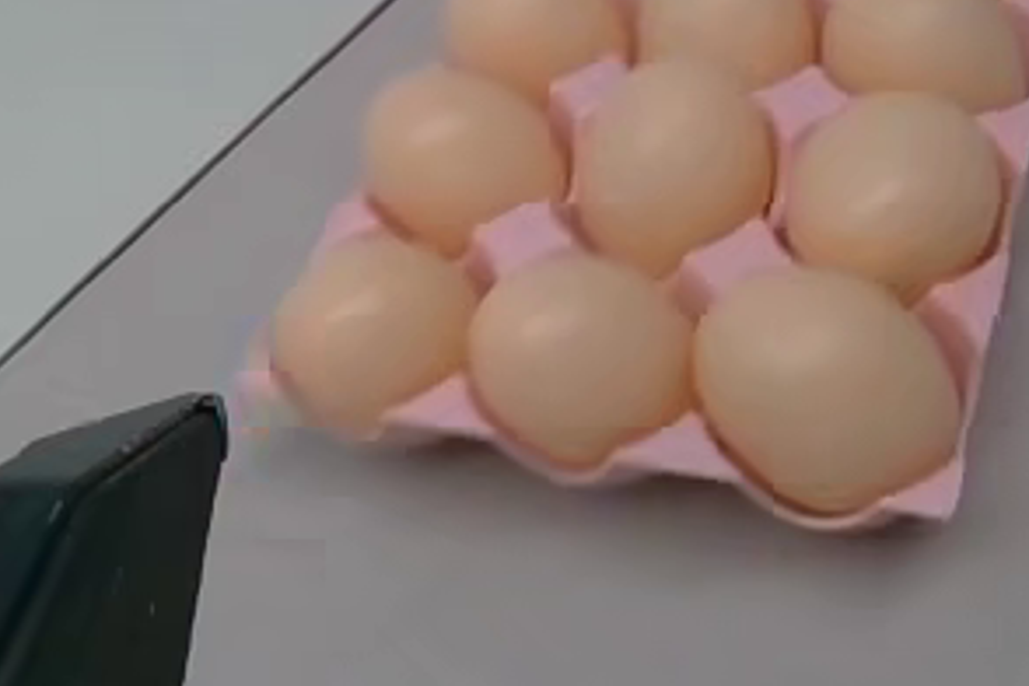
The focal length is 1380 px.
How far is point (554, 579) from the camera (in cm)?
24.7
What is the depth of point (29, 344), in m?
0.319
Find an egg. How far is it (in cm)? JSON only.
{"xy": [824, 386], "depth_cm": 22.3}
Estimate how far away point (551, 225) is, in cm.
26.7
